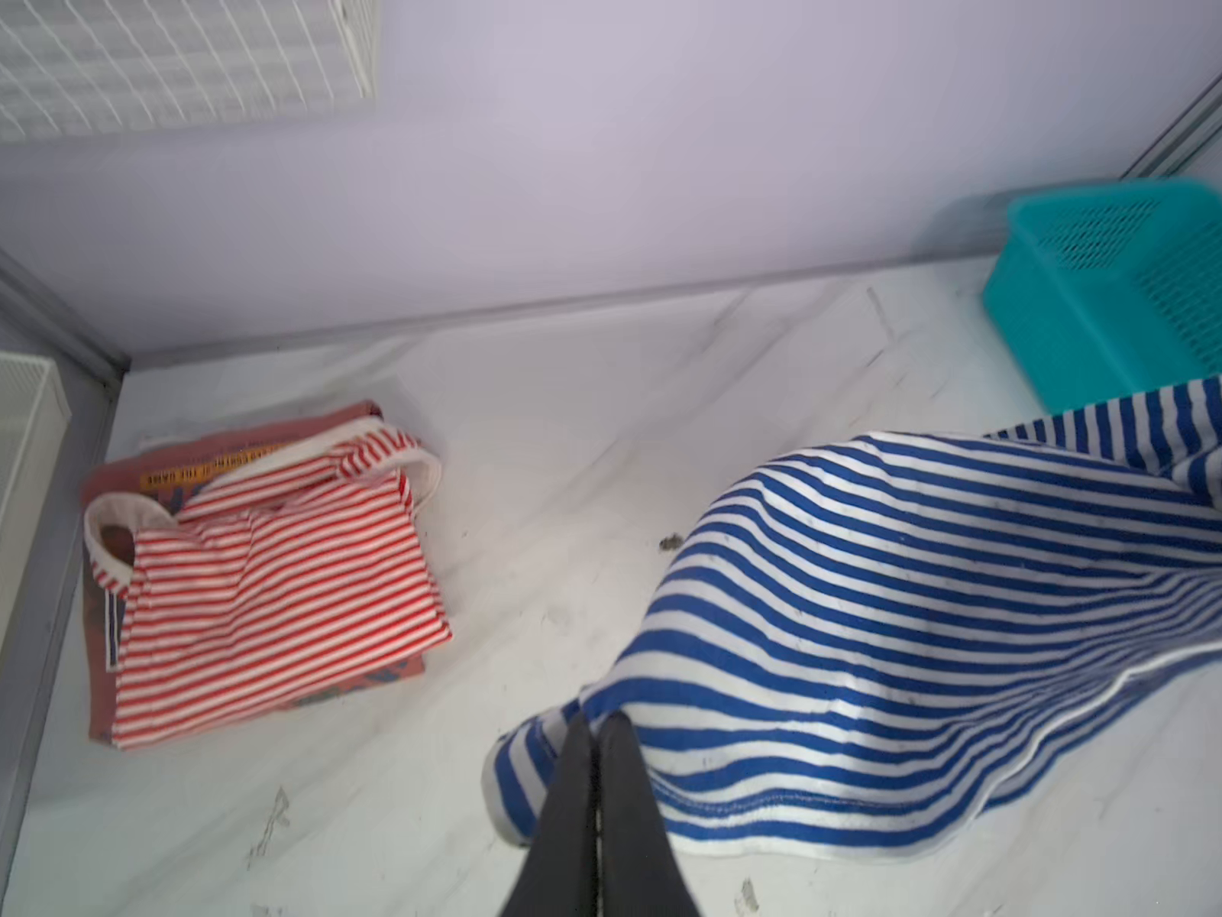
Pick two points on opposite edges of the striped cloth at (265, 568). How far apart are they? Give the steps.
Actual size: about 18.0 cm
Edges: (236, 470), (303, 696)
Size in the image = sqrt((303 - 236)^2 + (696 - 470)^2) = 236 px
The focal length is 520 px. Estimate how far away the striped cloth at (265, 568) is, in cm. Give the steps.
Depth = focal length * actual size / size in the image = 520 * 18.0 / 236 = 39.7 cm
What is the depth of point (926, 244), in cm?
65.5
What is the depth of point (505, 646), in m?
0.437
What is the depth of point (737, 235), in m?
0.582
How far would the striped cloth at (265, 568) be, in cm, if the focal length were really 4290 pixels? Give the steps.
Depth = focal length * actual size / size in the image = 4290 * 18.0 / 236 = 327.2 cm
